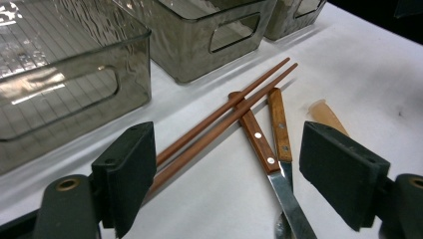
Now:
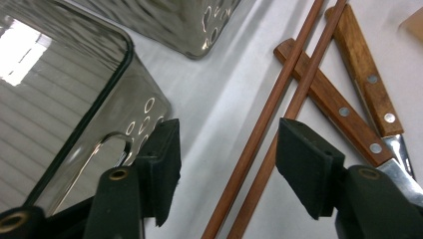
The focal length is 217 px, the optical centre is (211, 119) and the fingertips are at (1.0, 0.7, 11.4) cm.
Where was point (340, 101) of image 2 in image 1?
[257, 128]
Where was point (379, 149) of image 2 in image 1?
[273, 161]
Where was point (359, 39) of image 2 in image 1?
[280, 105]
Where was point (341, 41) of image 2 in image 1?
[270, 104]
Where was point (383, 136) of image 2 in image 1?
[279, 159]
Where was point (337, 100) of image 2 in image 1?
[256, 128]
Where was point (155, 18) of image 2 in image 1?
[166, 48]
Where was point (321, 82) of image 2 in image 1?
[250, 117]
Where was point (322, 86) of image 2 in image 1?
[249, 118]
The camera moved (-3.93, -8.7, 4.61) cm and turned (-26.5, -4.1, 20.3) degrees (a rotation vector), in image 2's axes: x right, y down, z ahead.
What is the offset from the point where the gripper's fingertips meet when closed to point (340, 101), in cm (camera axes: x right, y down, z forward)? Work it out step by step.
Same point in image 1: (257, 128)
Lens distortion: small
With the camera's turn undone = (257, 128) rotated by (26.5, 4.1, -20.3) degrees = (261, 0)
Disparity in y = 0 − 101 = -101 px
Pixels from centre = 0 − 119 = -119 px
Depth = (focal length × move down − pixels from centre × move ahead) / disparity = (217 × (-8.7) − (-119) × 4.61) / (-101) = (-1887.9 − (-548.59)) / (-101) = -1339.31 / (-101) = 13.3 cm
Right of the camera = (x − centre x) × depth / focal length = (340 − 211) × 13.3 / 217 = 7.9 cm
Down from the camera = (y − centre y) × depth / focal length = (101 − 119) × 13.3 / 217 = -1.1 cm
From the fingertips = (right, down, depth) − fingertips = (7.9, -1.1, 13.3) − (1.0, 0.7, 11.4) = (6.9, -1.8, 1.9) cm
Between the fingers? no
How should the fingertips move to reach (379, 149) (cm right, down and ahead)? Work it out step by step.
Same point in image 1: (273, 161)
Lens distortion: small
With the camera's turn undone = (273, 161) rotated by (26.5, 4.1, -20.3) degrees = (286, 31)
Disparity in y = 31 − 149 = -118 px
Pixels from centre = 31 − 119 = -88 px
Depth = (focal length × move down − pixels from centre × move ahead) / disparity = (217 × (-8.7) − (-88) × 4.61) / (-118) = (-1887.9 − (-405.68)) / (-118) = -1482.22 / (-118) = 12.6 cm
Right of the camera = (x − centre x) × depth / focal length = (379 − 211) × 12.6 / 217 = 9.8 cm
Down from the camera = (y − centre y) × depth / focal length = (149 − 119) × 12.6 / 217 = 1.7 cm
From the fingertips = (right, down, depth) − fingertips = (9.8, 1.7, 12.6) − (1.0, 0.7, 11.4) = (8.8, 1.0, 1.2) cm
Between the fingers? no
